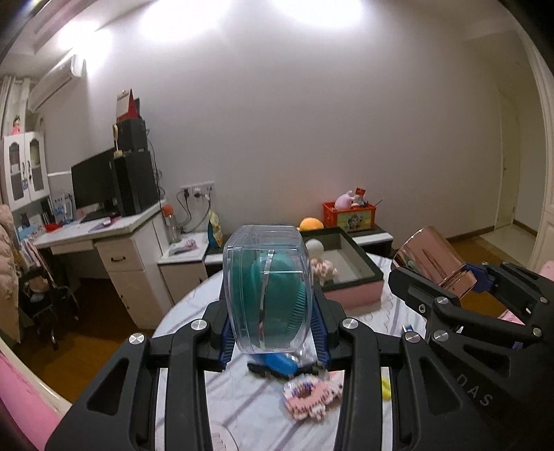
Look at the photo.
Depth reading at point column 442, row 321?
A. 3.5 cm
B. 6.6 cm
B
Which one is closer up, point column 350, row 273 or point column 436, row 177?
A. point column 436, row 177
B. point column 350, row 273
B
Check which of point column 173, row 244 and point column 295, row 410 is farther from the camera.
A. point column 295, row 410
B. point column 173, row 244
B
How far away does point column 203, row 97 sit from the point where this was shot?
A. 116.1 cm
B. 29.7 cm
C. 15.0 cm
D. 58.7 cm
A
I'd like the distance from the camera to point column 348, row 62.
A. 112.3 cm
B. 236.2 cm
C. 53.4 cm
A
